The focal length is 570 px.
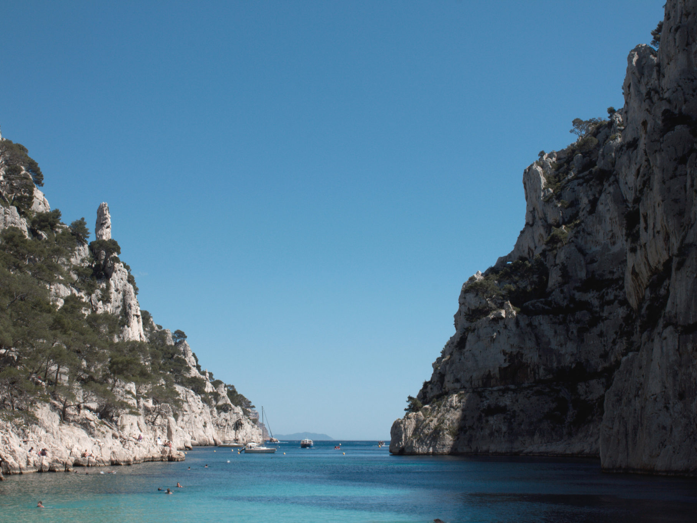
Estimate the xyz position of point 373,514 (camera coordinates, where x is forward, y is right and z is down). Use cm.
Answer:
(2901, 126, 1292)

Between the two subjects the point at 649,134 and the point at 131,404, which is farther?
the point at 131,404

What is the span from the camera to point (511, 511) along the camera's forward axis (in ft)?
91.8

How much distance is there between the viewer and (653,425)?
37837mm

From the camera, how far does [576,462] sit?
6577cm

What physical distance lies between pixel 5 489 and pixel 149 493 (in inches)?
311

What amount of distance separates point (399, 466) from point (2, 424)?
44155mm

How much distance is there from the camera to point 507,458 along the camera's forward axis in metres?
77.8

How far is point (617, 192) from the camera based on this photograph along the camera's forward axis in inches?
2933

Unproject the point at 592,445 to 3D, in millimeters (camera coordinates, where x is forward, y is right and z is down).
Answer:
(74320, 31700, 23892)

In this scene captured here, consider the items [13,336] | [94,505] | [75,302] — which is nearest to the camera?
[94,505]

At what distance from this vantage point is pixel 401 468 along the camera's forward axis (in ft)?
216

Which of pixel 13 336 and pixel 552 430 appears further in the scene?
pixel 552 430

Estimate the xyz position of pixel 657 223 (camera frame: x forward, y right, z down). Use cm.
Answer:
(4403, 2374, -296)

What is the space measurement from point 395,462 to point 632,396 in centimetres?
4422

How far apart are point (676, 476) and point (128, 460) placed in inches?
1960

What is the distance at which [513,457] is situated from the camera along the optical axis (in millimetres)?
78772

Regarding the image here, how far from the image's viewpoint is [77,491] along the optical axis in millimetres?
33597

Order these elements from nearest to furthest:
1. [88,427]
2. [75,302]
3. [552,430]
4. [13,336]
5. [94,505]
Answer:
1. [94,505]
2. [13,336]
3. [88,427]
4. [75,302]
5. [552,430]

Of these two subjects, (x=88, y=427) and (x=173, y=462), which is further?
(x=173, y=462)

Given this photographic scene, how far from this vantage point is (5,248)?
5878cm

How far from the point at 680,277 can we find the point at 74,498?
38662 millimetres

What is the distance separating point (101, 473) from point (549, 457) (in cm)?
5774
